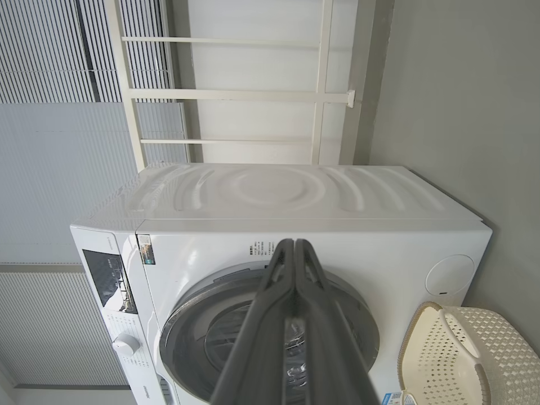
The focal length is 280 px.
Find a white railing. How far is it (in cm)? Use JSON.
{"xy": [317, 97], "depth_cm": 107.9}
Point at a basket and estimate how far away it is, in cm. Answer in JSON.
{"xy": [500, 378], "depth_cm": 38.7}
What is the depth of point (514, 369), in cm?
39.8
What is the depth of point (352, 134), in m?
1.133
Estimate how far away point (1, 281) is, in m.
1.573
